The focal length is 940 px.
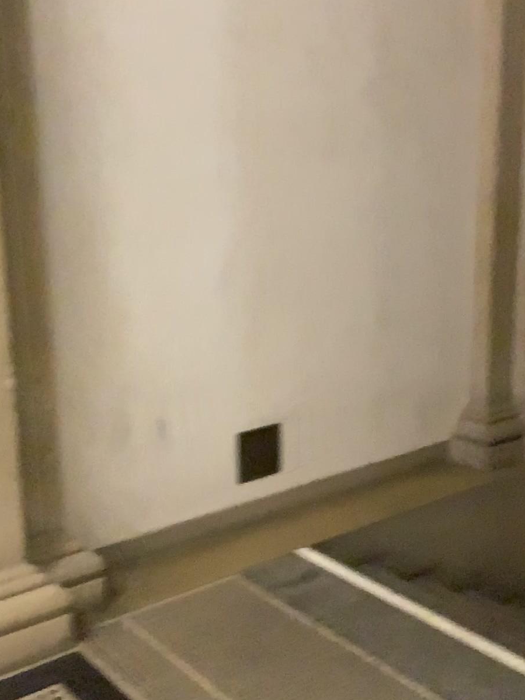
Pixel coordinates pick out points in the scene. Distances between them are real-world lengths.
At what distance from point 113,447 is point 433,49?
210 cm

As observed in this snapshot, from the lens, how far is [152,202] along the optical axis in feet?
10.6

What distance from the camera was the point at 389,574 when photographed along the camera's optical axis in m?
3.73

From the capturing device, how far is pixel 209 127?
330cm

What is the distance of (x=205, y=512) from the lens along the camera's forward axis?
359cm

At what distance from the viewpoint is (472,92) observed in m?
4.05

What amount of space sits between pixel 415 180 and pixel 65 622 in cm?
226

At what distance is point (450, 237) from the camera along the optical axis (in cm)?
415

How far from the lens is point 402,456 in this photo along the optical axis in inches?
166

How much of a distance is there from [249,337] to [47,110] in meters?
1.13

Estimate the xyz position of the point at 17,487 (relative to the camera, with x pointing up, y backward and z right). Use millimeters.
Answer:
(-403, -2803, -722)

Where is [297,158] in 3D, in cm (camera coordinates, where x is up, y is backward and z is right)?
(73, -356, 13)

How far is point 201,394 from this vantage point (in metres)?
3.48

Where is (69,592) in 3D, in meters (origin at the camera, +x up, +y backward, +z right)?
(-0.77, -3.02, -0.61)

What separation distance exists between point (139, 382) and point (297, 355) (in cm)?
71

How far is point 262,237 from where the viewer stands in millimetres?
3523

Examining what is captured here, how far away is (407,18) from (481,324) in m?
1.40
